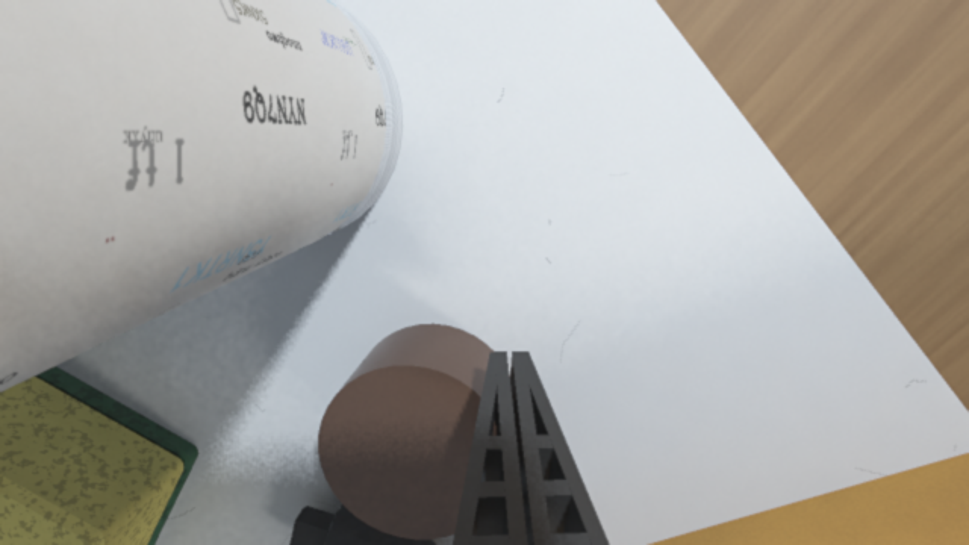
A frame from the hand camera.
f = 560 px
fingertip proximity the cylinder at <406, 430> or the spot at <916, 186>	cylinder at <406, 430>
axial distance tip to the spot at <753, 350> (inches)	0.5
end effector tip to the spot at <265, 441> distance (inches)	3.3
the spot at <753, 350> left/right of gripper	right
